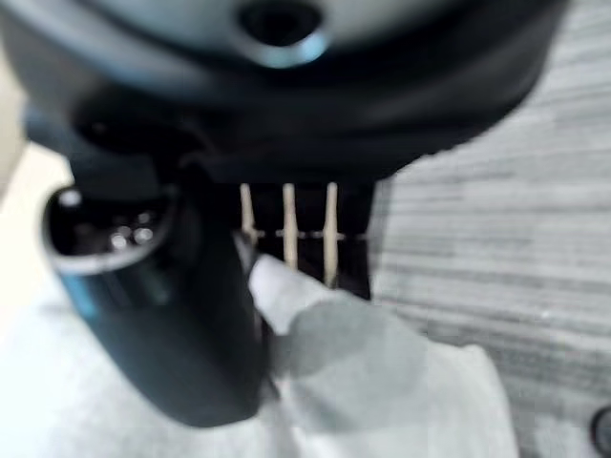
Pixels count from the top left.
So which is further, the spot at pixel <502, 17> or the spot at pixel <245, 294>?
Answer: spot at pixel <245, 294>
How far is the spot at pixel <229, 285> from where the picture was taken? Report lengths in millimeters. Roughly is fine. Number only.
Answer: 67
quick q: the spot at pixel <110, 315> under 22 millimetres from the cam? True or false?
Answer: False
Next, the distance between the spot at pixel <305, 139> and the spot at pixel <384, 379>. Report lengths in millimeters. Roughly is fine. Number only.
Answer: 107
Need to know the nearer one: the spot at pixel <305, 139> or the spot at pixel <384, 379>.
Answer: spot at pixel <305, 139>
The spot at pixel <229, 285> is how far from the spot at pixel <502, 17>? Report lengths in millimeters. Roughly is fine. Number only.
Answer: 67
